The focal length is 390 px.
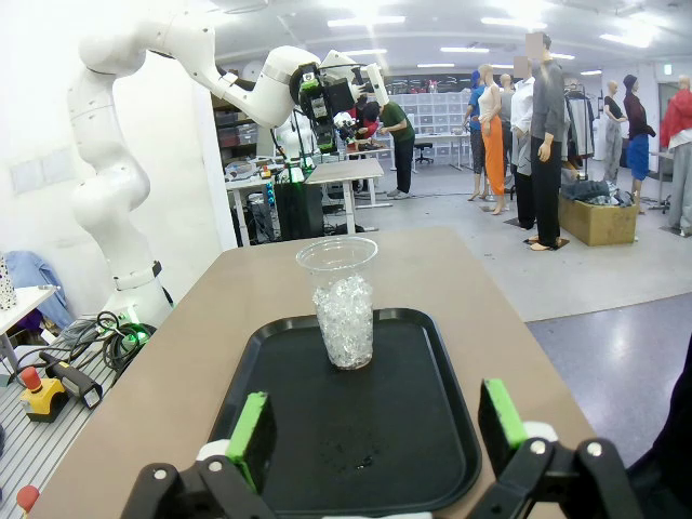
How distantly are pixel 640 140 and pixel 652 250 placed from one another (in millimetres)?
1434

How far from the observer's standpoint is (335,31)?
500.7 cm

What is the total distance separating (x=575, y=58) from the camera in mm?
5253

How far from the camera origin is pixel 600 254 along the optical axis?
284.0cm

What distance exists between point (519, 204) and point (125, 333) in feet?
12.363

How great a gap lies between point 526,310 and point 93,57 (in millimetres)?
2441

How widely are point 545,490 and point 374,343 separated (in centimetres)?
41.7

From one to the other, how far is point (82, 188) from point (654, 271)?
3.465 m

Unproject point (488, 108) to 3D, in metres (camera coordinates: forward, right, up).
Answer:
(3.919, 1.653, 1.816)

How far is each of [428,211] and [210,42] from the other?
4.164 meters

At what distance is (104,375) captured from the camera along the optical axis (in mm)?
702

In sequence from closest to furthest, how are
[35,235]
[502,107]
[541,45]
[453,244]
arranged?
[453,244] → [35,235] → [541,45] → [502,107]

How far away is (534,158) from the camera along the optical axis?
296.5cm

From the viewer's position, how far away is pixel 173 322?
65.0 centimetres

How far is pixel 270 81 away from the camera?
0.716m

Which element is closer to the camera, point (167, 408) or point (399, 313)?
point (167, 408)

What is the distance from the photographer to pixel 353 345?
0.446 metres

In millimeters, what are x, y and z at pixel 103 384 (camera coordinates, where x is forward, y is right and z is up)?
(681, -479, -228)

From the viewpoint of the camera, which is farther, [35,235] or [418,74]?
[418,74]

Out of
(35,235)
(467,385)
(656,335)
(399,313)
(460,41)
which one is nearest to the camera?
(467,385)

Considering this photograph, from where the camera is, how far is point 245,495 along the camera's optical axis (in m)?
0.084

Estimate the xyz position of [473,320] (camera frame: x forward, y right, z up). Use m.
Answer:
(0.522, 0.185, -0.067)
